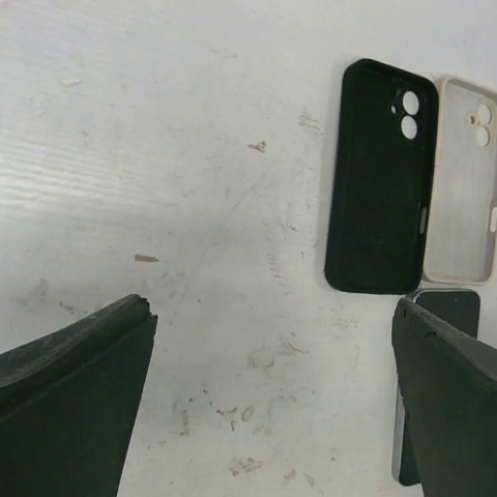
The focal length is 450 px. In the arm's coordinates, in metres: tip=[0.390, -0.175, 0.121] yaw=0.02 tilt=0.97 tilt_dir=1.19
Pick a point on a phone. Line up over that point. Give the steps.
Phone: pixel (452, 304)
Spot straight below the gripper: (178, 280)
Error right in the picture: about 0.203 m
Error up in the picture: about -0.025 m
Picture right, in the arm's axes = (cos(yaw), sin(yaw)) = (cos(0.02), sin(0.02)) = (1.000, 0.020)
Picture up, in the arm's axes = (-sin(yaw), cos(yaw)) = (-0.020, 1.000)
Move = error right * picture right + error up * picture up = 0.203 * (1.000, 0.020) + (-0.025) * (-0.020, 1.000) = (0.204, -0.021) m
New position = tip + move = (0.390, -0.175) + (0.204, -0.021) = (0.594, -0.196) m
Length of the move = sqrt(0.204^2 + (-0.021)^2) = 0.205 m
Lined up before the move (within 0.02 m)? 0.205 >= 0.02, so no
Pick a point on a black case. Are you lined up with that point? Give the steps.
Black case: pixel (382, 186)
Spot straight below the gripper: (178, 280)
Error right in the picture: about 0.137 m
Error up in the picture: about 0.058 m
Picture right, in the arm's axes = (cos(yaw), sin(yaw)) = (cos(0.02), sin(0.02)) = (1.000, 0.020)
Picture up, in the arm's axes = (-sin(yaw), cos(yaw)) = (-0.020, 1.000)
Move = error right * picture right + error up * picture up = 0.137 * (1.000, 0.020) + 0.058 * (-0.020, 1.000) = (0.136, 0.061) m
New position = tip + move = (0.390, -0.175) + (0.136, 0.061) = (0.526, -0.114) m
Length of the move = sqrt(0.136^2 + 0.061^2) = 0.149 m
Lined up (within 0.02 m)? 0.149 >= 0.02, so no
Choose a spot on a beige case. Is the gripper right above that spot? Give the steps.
Beige case: pixel (474, 109)
Spot straight below the gripper: (178, 280)
Error right in the picture: about 0.228 m
Error up in the picture: about 0.124 m
Picture right, in the arm's axes = (cos(yaw), sin(yaw)) = (cos(0.02), sin(0.02)) = (1.000, 0.020)
Picture up, in the arm's axes = (-sin(yaw), cos(yaw)) = (-0.020, 1.000)
Move = error right * picture right + error up * picture up = 0.228 * (1.000, 0.020) + 0.124 * (-0.020, 1.000) = (0.226, 0.129) m
New position = tip + move = (0.390, -0.175) + (0.226, 0.129) = (0.616, -0.046) m
Length of the move = sqrt(0.226^2 + 0.129^2) = 0.260 m
Lined up (within 0.02 m)? 0.260 >= 0.02, so no
